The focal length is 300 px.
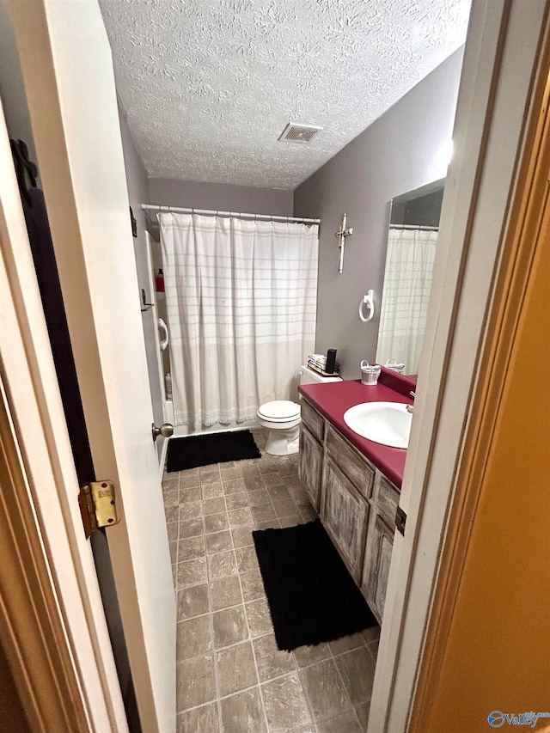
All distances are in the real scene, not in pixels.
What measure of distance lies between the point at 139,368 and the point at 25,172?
0.52 m

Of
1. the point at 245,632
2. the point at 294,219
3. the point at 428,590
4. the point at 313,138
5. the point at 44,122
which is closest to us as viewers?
the point at 44,122

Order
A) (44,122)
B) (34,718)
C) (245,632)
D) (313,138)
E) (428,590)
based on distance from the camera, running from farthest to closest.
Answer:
(313,138), (245,632), (428,590), (34,718), (44,122)

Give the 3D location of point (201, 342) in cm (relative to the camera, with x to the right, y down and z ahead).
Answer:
(-68, -22, 276)

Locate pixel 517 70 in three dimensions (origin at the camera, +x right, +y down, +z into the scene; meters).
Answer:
(0.33, -0.41, 0.41)

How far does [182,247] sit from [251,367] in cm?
124

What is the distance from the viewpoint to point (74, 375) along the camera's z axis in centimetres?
52

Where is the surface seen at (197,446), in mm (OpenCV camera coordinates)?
(-727, 748, 2795)

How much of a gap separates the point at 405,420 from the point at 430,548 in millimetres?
994

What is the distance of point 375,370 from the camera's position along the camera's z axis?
189 cm

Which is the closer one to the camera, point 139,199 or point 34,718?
point 34,718

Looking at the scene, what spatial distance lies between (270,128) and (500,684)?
2709 millimetres

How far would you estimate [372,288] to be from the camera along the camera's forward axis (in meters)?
2.05

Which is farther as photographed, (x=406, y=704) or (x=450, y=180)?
(x=406, y=704)

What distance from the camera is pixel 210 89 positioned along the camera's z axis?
5.10 feet

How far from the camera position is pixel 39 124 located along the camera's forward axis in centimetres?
38

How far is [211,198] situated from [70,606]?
131 inches

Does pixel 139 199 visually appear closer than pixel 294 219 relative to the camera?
Yes

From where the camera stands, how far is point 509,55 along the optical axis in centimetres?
42

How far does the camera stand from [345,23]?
1166 mm

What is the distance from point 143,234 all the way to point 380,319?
1.87 m

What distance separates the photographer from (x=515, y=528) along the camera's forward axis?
2.03ft

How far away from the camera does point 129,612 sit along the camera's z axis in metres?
0.61
